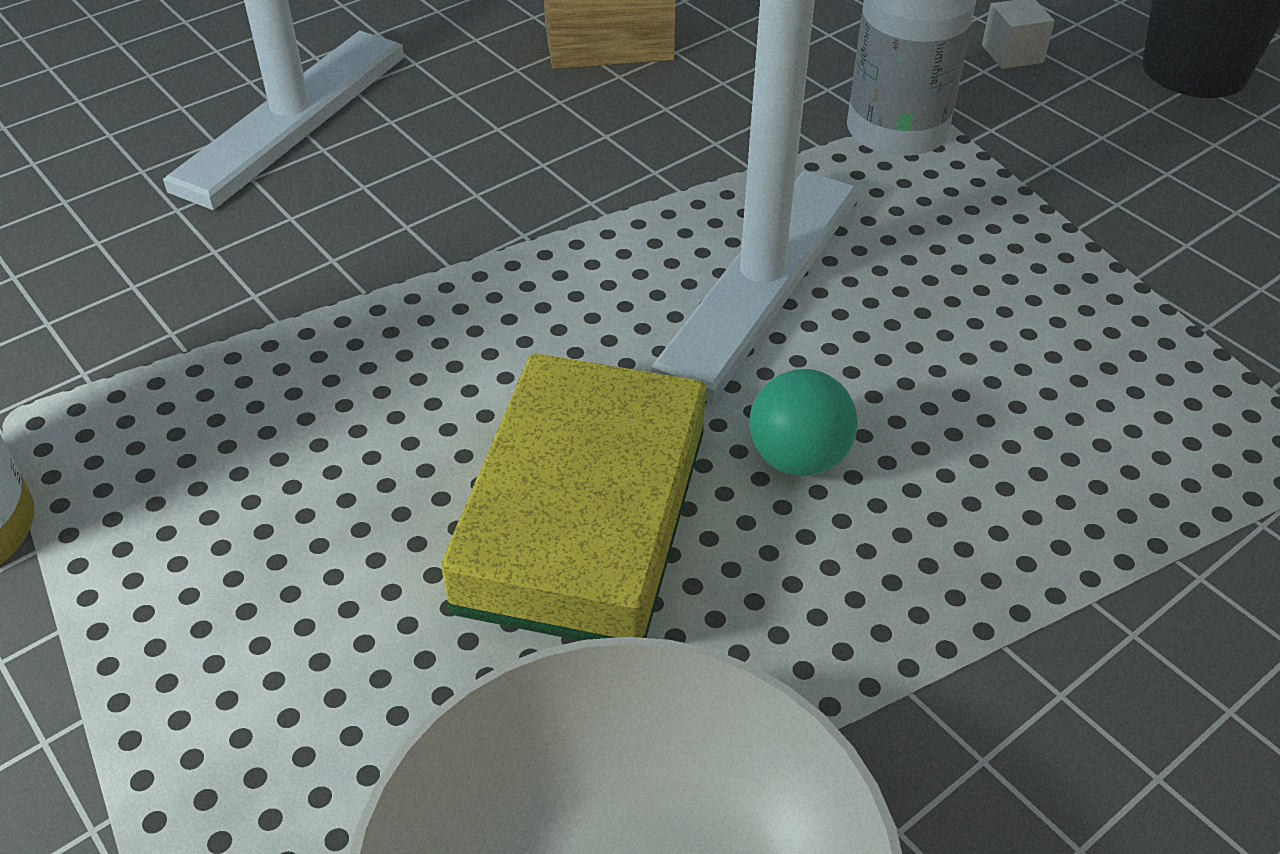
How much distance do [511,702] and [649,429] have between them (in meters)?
0.13

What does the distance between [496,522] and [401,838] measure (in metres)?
0.12

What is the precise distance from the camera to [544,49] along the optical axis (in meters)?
0.75

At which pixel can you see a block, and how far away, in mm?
(1017, 33), 726 mm

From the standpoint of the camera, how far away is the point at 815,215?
2.065 feet

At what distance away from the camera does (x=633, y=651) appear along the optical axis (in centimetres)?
43.2

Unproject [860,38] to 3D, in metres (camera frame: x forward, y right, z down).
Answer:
(0.661, 0.111, -0.196)

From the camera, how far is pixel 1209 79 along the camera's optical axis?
0.71 m

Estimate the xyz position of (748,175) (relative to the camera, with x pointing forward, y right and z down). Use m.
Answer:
(0.562, 0.046, -0.108)

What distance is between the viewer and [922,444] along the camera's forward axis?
0.54m

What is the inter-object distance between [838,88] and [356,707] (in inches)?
17.49

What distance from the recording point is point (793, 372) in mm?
516

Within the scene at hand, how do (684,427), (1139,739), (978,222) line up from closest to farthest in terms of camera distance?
(1139,739), (684,427), (978,222)

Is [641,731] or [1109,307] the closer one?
[641,731]

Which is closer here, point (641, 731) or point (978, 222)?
point (641, 731)

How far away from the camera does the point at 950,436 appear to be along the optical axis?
548 mm

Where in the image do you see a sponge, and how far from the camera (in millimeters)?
(577, 501), 484 millimeters

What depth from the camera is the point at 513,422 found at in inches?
20.12

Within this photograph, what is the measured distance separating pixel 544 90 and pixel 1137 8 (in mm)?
363
